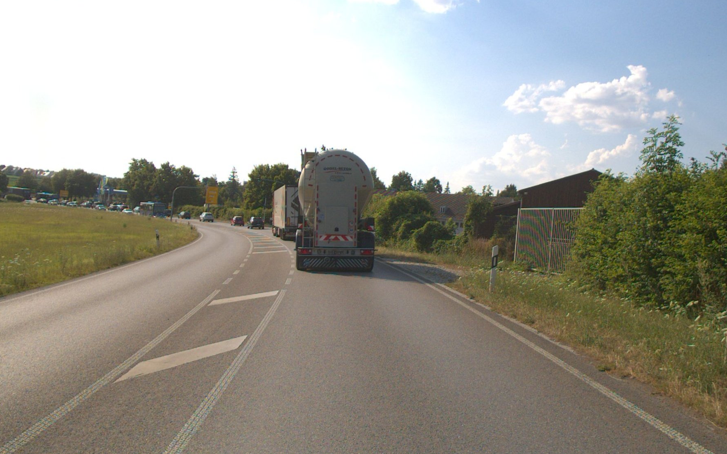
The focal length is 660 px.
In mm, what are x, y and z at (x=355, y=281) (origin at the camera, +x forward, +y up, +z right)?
(17617, -1387, -222)

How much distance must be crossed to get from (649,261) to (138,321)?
9847 millimetres

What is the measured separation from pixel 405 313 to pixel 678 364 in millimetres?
5475

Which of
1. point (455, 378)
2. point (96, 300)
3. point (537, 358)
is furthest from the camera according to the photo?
point (96, 300)

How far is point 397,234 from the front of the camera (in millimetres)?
40598

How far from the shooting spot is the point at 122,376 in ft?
21.7

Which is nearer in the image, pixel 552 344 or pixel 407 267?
pixel 552 344

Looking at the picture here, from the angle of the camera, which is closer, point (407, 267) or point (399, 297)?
point (399, 297)

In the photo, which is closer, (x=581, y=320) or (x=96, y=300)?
(x=581, y=320)

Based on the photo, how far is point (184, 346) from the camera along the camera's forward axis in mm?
8201

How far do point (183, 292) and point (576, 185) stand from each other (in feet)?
168

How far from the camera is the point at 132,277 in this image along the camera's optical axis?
18570 mm

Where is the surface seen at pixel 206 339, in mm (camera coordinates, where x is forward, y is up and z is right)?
(8752, -1412, -2055)

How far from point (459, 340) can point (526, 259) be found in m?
19.3

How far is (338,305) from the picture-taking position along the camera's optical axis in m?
12.6

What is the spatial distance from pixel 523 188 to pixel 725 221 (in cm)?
5085

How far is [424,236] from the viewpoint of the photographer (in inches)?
1396

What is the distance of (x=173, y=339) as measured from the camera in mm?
8747

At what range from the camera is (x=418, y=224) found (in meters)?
40.4

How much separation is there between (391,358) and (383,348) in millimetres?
720

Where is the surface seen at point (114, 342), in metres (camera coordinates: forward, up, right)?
(8.50, -1.40, -3.17)

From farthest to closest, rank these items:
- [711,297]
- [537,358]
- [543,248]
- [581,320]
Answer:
[543,248], [711,297], [581,320], [537,358]

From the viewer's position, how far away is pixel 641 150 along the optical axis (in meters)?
14.2
